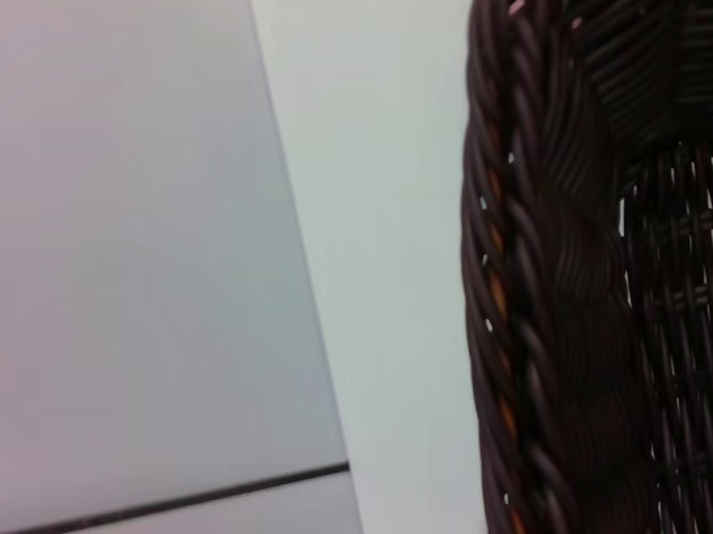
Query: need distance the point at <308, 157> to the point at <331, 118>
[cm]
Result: 2.3 centimetres
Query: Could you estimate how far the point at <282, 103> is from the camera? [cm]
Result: 42.4 centimetres
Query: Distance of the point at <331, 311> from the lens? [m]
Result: 0.398 metres
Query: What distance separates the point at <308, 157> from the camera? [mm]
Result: 414 millimetres
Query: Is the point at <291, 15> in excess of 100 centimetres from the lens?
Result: no
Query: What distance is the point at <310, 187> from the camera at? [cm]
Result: 41.2 centimetres
